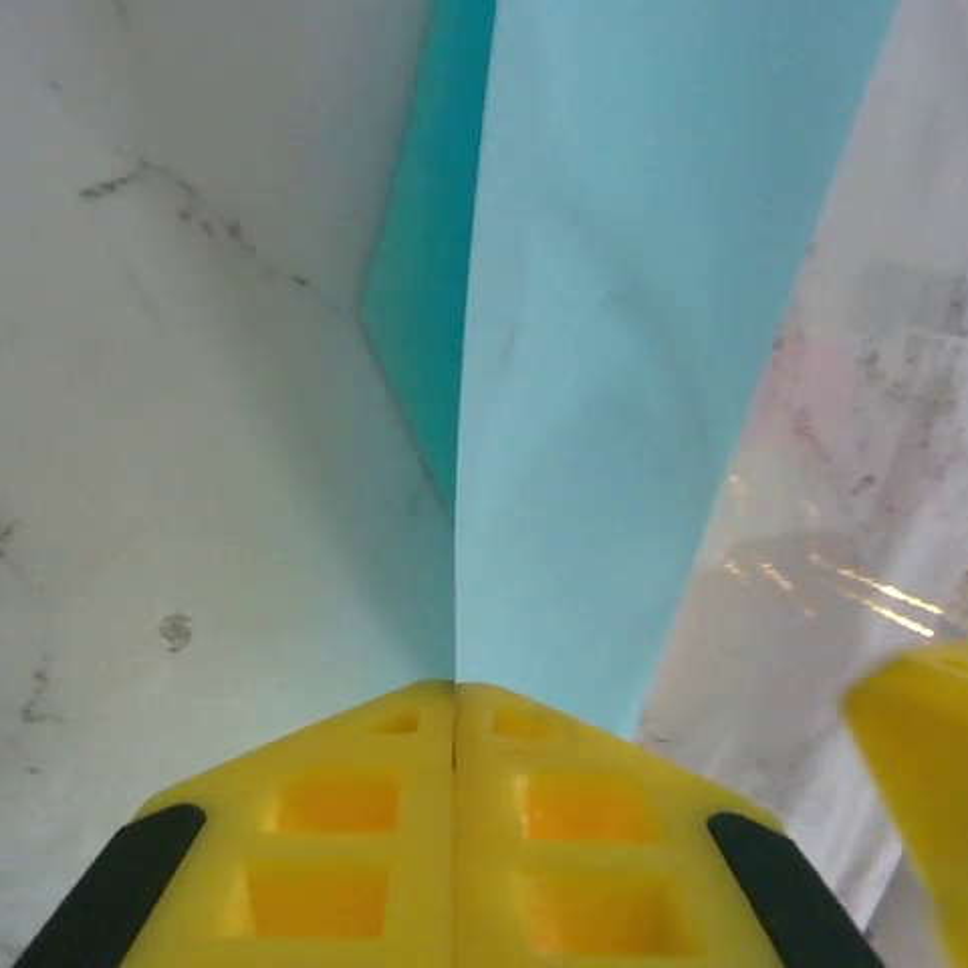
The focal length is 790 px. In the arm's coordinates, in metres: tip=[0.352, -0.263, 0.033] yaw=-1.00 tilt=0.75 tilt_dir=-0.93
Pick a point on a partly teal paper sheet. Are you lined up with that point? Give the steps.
Partly teal paper sheet: pixel (662, 146)
Spot straight below the gripper: (351, 643)
Offset right in the picture ≈ 0.059 m
Offset up in the picture ≈ 0.061 m
Picture right, in the arm's axes = (cos(yaw), sin(yaw)) = (cos(-1.00), sin(-1.00)) = (0.540, -0.841)
Picture up, in the arm's axes = (-sin(yaw), cos(yaw)) = (0.841, 0.540)
Move = offset right × picture right + offset up × picture up = 0.059 × (0.540, -0.841) + 0.061 × (0.841, 0.540) = (0.083, -0.017) m
Goal = tip + move = (0.352, -0.263) + (0.083, -0.017) = (0.435, -0.280) m
Length of the move = √(0.083² + (-0.017)²) = 0.085 m
Lined up (within 0.02 m)? 0.085 ≥ 0.02, so no
